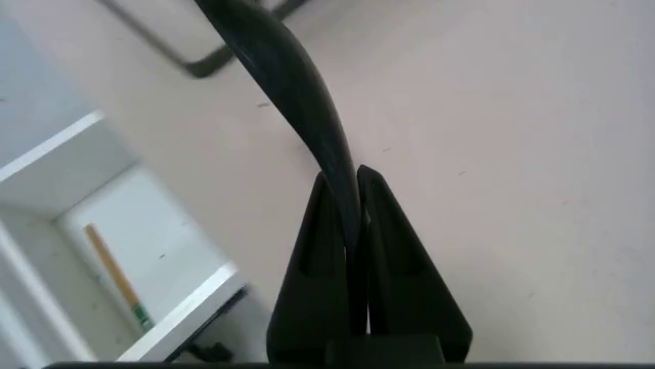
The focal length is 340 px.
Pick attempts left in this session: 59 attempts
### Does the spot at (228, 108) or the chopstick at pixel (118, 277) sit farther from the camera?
The chopstick at pixel (118, 277).

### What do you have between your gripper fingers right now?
A curved black utensil

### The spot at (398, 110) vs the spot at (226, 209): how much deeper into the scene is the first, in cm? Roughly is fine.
About 3 cm.

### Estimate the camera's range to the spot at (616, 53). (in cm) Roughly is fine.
About 25 cm.

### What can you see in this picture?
My black gripper is holding a long, curved black utensil above a pale surface, with an open white drawer-like box holding a thin brown stick at the left.

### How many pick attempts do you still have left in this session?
I have 59 pick attempts left.

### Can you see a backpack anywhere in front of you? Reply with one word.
No

